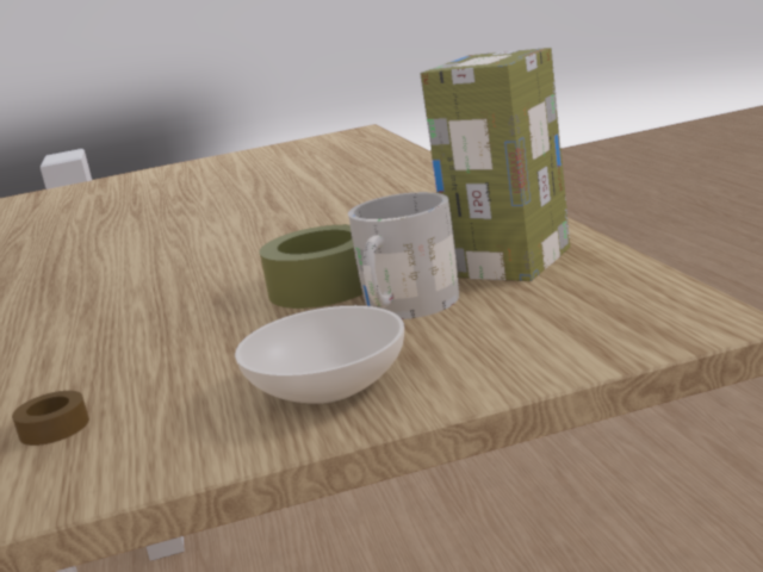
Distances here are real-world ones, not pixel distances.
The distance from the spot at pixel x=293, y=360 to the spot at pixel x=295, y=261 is 153 millimetres.
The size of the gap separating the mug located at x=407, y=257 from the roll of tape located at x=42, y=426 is 240 millimetres.
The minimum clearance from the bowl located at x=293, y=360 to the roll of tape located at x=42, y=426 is 124 millimetres.
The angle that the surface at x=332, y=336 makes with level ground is 49 deg.
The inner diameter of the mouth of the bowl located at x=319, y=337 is 121 millimetres.
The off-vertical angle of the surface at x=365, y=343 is 48 deg.
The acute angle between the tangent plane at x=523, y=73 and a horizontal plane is 90 deg.
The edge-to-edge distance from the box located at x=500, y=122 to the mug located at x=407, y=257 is 18 millimetres.
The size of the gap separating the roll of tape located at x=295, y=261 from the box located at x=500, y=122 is 70 millimetres.
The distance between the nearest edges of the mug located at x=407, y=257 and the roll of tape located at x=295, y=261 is 17 millimetres.
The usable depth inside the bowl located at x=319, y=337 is 36 millimetres.
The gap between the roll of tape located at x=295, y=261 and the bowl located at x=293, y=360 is 117 millimetres.
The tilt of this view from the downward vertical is 71 deg.
